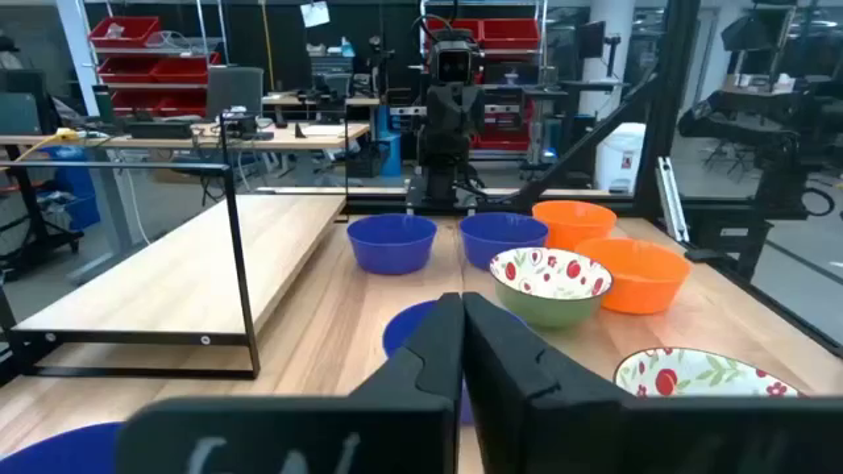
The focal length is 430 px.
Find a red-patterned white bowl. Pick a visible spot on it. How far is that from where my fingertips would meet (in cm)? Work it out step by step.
Where the fingertips would meet: pixel (464, 317), depth ≈ 11.0 cm
Red-patterned white bowl: pixel (663, 370), depth ≈ 30.6 cm
Forward = object depth − fingertip depth = 30.6 − 11.0 = 19.6 cm
Right of the fingertips ≈ 16.2 cm
Down from the fingertips ≈ 7.3 cm
Straight-line distance = √(forward² + right² + down²) = √(19.6² + 16.2² + 7.3²) = 26.5 cm
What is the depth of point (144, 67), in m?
3.585
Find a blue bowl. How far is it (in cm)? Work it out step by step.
Position in the image: (397, 254)
Edge pixels: (352, 244), (431, 244)
Span in pixels = 431 − 352 = 79 px
Real span ≈ 9.9 cm
Depth = focal length × real span ÷ span in pixels = 430 × 9.9 ÷ 79 = 53.9 cm
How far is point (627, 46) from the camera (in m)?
3.627
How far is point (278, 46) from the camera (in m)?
3.864
